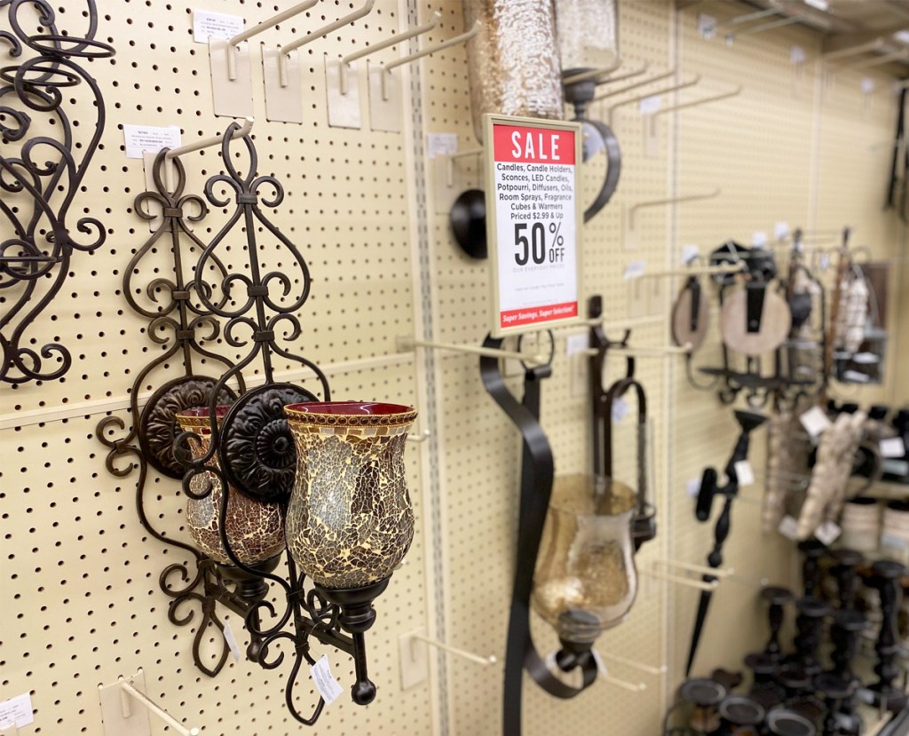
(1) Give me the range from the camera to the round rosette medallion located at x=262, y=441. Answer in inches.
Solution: 36.8 inches, roughly.
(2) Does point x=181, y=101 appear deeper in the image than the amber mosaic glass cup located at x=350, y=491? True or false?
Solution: true
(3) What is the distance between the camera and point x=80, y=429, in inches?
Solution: 37.9 inches or so.
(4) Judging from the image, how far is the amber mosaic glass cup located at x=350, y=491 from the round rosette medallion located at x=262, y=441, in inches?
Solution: The distance is about 4.6 inches.
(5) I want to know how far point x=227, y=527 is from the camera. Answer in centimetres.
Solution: Roughly 93.6 centimetres.
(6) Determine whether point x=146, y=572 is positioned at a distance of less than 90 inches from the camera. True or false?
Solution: true
